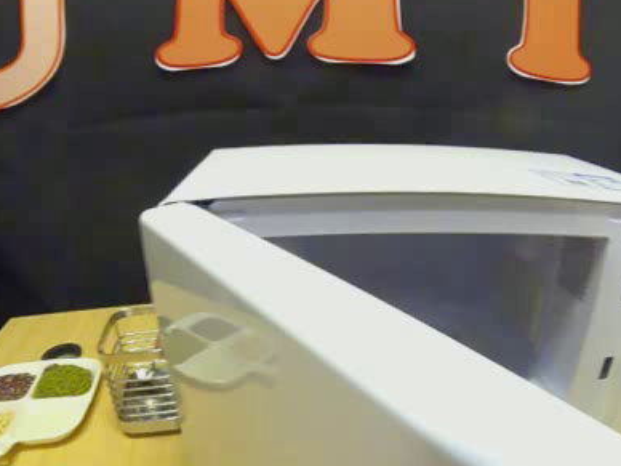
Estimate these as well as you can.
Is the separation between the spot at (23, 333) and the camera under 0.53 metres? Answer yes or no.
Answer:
No
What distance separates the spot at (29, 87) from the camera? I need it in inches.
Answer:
26.9 inches
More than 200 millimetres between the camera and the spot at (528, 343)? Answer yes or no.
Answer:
Yes
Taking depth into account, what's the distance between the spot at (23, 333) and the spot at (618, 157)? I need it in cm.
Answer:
102.1 centimetres
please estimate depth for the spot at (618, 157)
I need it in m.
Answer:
0.785 metres
